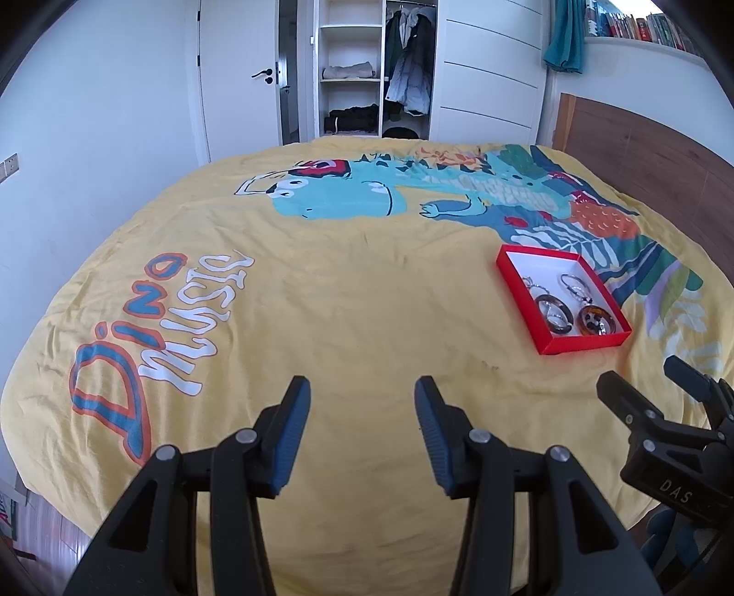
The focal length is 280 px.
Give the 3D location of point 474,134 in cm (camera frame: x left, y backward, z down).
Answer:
(-66.1, -135.8, -104.9)

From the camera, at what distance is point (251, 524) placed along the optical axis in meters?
0.045

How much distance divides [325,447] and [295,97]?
7.416 feet

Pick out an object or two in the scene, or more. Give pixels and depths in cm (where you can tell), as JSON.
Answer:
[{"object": "yellow bedspread", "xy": [349, 294], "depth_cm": 39.7}, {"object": "amber bangle", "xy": [597, 320]}, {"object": "dark brown bangle", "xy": [554, 312]}, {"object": "brown wooden headboard", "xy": [642, 147]}]

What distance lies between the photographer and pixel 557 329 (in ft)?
1.114

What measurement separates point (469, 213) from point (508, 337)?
364mm

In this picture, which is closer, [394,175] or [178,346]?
[178,346]

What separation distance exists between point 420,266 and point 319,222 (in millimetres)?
224

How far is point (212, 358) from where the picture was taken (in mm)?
297

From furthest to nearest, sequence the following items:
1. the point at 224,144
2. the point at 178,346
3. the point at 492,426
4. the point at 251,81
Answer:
the point at 224,144
the point at 251,81
the point at 178,346
the point at 492,426

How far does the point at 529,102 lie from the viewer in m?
1.167

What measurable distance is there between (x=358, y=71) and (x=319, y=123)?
1.386 ft

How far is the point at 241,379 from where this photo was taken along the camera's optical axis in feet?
0.927

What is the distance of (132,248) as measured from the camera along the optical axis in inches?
19.72

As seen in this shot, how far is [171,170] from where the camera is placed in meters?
1.569

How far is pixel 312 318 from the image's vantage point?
361 millimetres

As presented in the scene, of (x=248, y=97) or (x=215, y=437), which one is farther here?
(x=248, y=97)

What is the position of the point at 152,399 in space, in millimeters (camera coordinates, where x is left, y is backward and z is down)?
(240, -242, 103)
